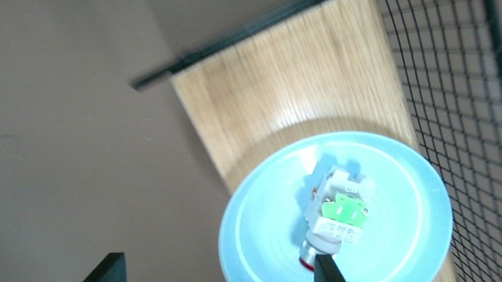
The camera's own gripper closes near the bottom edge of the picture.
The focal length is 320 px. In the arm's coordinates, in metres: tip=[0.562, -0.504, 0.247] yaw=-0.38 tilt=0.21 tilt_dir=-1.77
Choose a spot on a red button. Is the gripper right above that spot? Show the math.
Red button: pixel (333, 218)
Going straight down, the gripper lands at: (224, 142)
Error right in the image ≈ 0.080 m
Error up in the image ≈ -0.007 m
Image right, in the arm's axes = (cos(yaw), sin(yaw)) = (cos(-0.38), sin(-0.38)) = (0.929, -0.371)
Image up, in the arm's axes = (-sin(yaw), cos(yaw)) = (0.371, 0.929)
Move = error right × image right + error up × image up = 0.080 × (0.929, -0.371) + (-0.007) × (0.371, 0.929) = (0.072, -0.036) m
Goal = tip + move = (0.562, -0.504) + (0.072, -0.036) = (0.634, -0.540) m
Length of the move = √(0.072² + (-0.036)²) = 0.080 m
Lined up (within 0.02 m)? 0.080 ≥ 0.02, so no
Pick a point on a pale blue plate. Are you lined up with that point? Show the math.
Pale blue plate: pixel (406, 226)
Going straight down, the gripper lands at: (224, 142)
Error right in the image ≈ 0.153 m
Error up in the image ≈ -0.033 m
Image right, in the arm's axes = (cos(yaw), sin(yaw)) = (cos(-0.38), sin(-0.38)) = (0.929, -0.371)
Image up, in the arm's axes = (-sin(yaw), cos(yaw)) = (0.371, 0.929)
Move = error right × image right + error up × image up = 0.153 × (0.929, -0.371) + (-0.033) × (0.371, 0.929) = (0.130, -0.087) m
Goal = tip + move = (0.562, -0.504) + (0.130, -0.087) = (0.692, -0.591) m
Length of the move = √(0.130² + (-0.087)²) = 0.156 m
Lined up (within 0.02 m)? 0.156 ≥ 0.02, so no
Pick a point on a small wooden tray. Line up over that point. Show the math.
Small wooden tray: pixel (288, 73)
Going straight down, the gripper lands at: (224, 142)
Error right in the image ≈ 0.050 m
Error up in the image ≈ 0.093 m
Image right, in the arm's axes = (cos(yaw), sin(yaw)) = (cos(-0.38), sin(-0.38)) = (0.929, -0.371)
Image up, in the arm's axes = (-sin(yaw), cos(yaw)) = (0.371, 0.929)
Move = error right × image right + error up × image up = 0.050 × (0.929, -0.371) + 0.093 × (0.371, 0.929) = (0.081, 0.068) m
Goal = tip + move = (0.562, -0.504) + (0.081, 0.068) = (0.643, -0.436) m
Length of the move = √(0.081² + 0.068²) = 0.106 m
Lined up to begin with (within 0.02 m)? 0.106 ≥ 0.02, so no
